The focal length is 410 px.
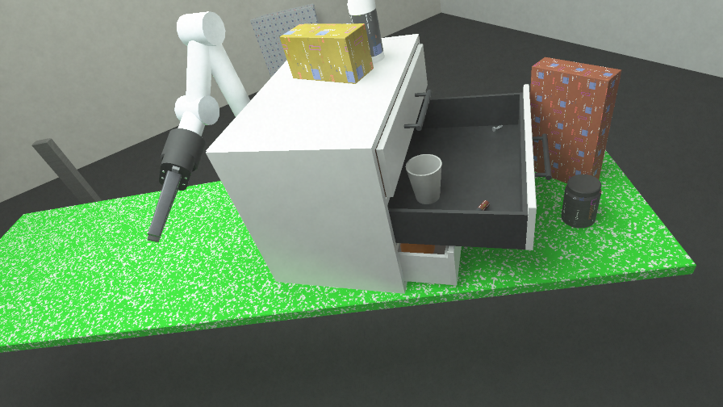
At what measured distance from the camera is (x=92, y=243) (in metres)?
1.271

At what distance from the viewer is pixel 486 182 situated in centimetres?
89.3

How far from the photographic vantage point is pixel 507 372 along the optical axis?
1.515 meters

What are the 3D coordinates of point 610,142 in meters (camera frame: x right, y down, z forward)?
(1.428, -0.350, 2.359)

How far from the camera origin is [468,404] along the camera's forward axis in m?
1.459

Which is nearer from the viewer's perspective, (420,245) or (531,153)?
(531,153)

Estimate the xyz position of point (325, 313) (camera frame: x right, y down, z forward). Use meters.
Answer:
(-0.080, 0.246, 0.918)

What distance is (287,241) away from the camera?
2.855ft

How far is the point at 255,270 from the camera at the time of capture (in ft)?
3.400

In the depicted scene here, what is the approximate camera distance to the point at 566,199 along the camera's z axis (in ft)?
2.934

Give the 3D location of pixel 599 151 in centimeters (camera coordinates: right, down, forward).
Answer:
(54.3, -11.9, 94.0)

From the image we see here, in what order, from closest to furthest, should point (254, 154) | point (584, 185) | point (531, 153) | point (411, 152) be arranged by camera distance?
point (254, 154), point (531, 153), point (584, 185), point (411, 152)

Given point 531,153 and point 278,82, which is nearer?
point 531,153

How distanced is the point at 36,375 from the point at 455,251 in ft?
7.218

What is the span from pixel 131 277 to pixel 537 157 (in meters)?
1.126

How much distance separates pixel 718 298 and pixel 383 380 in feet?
4.293

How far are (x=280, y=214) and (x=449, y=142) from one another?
0.475 meters

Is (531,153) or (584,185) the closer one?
(531,153)

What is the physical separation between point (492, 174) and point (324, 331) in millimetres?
1189

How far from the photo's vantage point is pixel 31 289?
45.84 inches

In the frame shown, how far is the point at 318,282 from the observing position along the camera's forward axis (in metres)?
0.945

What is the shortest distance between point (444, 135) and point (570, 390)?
1035 millimetres

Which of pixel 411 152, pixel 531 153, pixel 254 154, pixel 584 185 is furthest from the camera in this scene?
pixel 411 152
